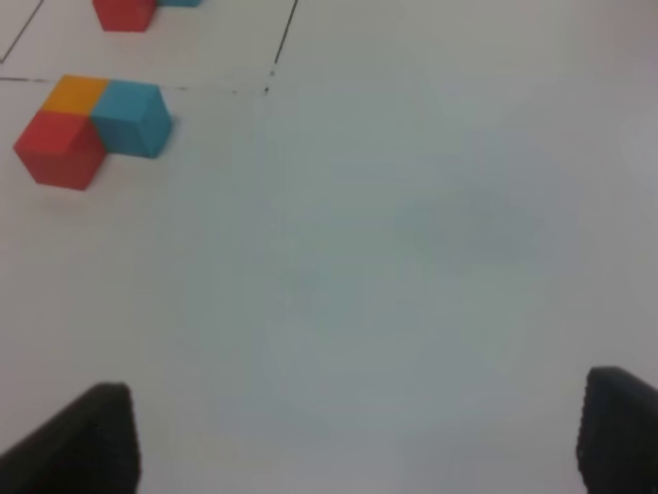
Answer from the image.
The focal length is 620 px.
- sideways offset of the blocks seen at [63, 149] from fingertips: Left: 6.9 inches
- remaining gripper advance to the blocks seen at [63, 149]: 13.0 inches
